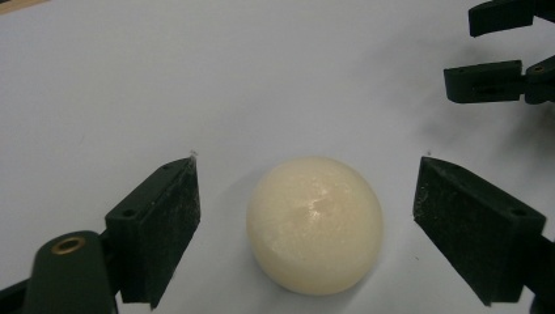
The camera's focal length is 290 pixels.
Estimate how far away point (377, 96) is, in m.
0.23
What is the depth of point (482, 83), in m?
0.17
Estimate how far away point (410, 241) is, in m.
0.16
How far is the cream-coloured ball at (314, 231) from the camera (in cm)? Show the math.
True span ≈ 6.5 cm
Edge pixels: (314, 157), (314, 295)
Apparent span = 295 − 157 = 138 px
Depth = focal length × true span ÷ apparent span = 290 × 6.5 ÷ 138 = 13.7 cm
